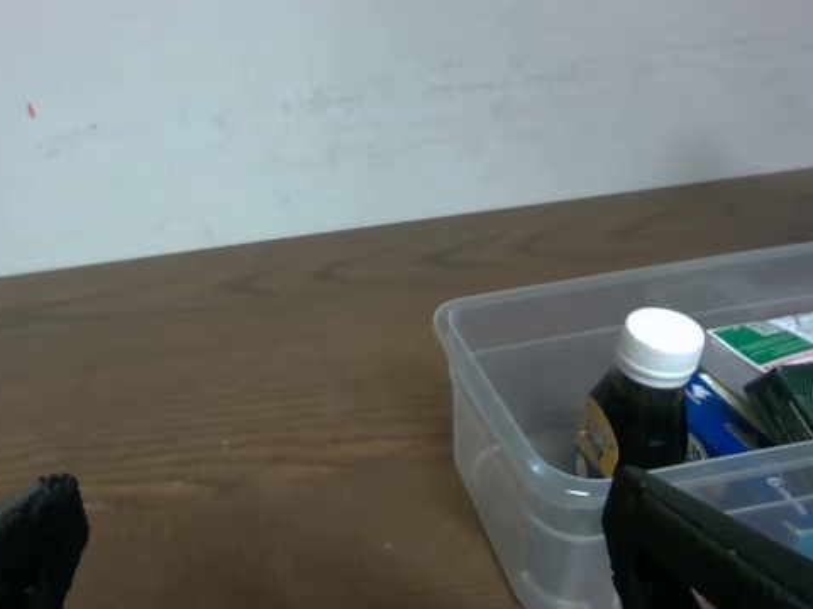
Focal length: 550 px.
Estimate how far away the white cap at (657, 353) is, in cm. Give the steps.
Actual size ≈ 3.2 cm
Edge pixels: (647, 384), (671, 311)
Apparent size = √((671 - 647)² + (384 - 311)²) = 77 px
Distance from the camera = focal length × actual size / apparent size = 550 × 3.2 / 77 = 22.9 cm
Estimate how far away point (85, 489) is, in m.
0.325
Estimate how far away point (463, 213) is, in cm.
63.2
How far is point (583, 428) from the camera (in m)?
0.265
